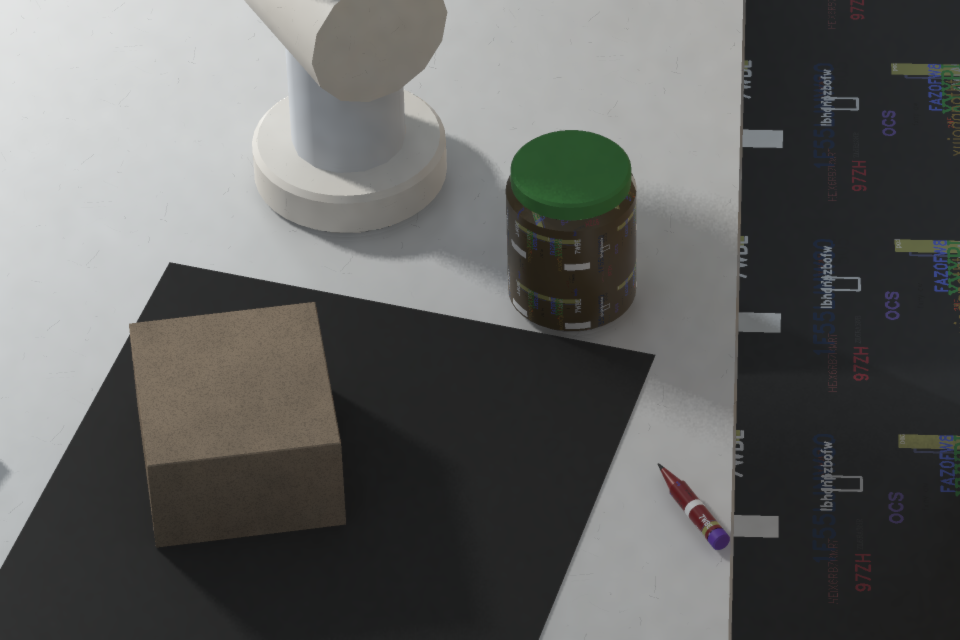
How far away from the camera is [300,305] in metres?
2.79

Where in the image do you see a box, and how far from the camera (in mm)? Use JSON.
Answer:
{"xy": [237, 424], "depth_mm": 2704}

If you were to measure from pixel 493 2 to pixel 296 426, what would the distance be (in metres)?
0.57

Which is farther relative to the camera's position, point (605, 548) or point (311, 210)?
point (311, 210)

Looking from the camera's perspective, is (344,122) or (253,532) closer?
(253,532)

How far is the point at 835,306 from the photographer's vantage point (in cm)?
396.1

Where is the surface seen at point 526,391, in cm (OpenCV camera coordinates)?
(3.2, 4.9, 283.1)

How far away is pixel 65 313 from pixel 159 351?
0.17 metres

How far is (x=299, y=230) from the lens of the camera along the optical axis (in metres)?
2.96

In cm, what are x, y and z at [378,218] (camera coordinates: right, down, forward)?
(-7.2, -7.2, 295.1)

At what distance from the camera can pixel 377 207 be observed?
2945 mm

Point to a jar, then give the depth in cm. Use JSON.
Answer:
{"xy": [571, 231], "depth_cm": 280.8}

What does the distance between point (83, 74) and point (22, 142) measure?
0.290 ft

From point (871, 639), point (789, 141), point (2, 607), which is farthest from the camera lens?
point (789, 141)

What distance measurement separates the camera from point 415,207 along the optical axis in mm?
2965

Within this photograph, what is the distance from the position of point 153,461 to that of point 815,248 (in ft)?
4.78

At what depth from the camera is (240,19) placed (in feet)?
10.33

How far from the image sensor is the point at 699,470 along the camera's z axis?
277.2cm

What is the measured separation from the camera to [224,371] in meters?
2.74
